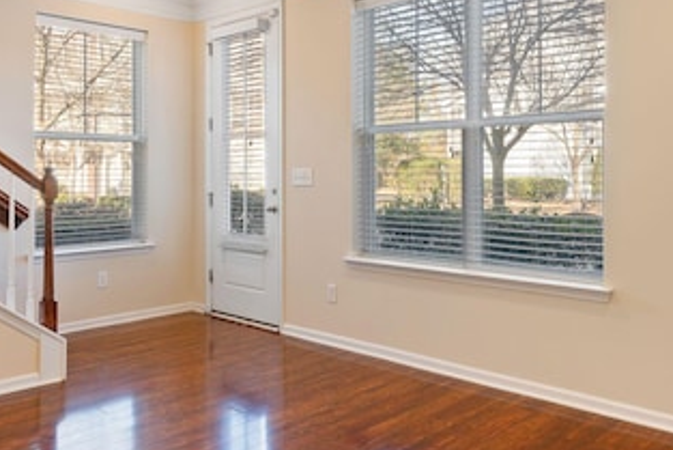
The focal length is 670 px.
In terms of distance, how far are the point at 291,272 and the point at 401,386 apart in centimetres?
147

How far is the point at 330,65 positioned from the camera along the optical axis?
4537 mm

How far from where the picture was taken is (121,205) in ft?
18.0

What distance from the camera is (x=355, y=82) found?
4.38m

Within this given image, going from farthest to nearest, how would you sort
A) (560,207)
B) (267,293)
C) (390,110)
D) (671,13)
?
(267,293) > (390,110) > (560,207) > (671,13)

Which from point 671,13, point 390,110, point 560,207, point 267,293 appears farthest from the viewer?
point 267,293

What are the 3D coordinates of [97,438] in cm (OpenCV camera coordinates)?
(-103, 93, 314)

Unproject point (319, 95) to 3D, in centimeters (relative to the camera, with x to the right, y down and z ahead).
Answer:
(-10, -89, 462)

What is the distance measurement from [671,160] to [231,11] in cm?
364

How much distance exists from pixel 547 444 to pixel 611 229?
3.43 feet

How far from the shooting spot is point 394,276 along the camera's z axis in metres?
4.20

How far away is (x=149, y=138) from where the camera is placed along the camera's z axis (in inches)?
217

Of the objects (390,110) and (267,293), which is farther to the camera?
(267,293)

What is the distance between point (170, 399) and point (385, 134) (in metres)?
1.99

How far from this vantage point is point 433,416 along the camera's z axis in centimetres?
326

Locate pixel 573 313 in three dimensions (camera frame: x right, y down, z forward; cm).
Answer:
(119, 44, 330)

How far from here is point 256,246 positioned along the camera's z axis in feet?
17.0

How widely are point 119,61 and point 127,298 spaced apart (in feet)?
6.04

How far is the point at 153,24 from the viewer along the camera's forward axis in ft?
18.0

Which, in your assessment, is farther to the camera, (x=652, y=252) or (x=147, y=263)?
(x=147, y=263)

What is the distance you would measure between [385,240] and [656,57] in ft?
6.64

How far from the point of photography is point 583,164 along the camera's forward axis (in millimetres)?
3262

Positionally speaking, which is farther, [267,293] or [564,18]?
[267,293]
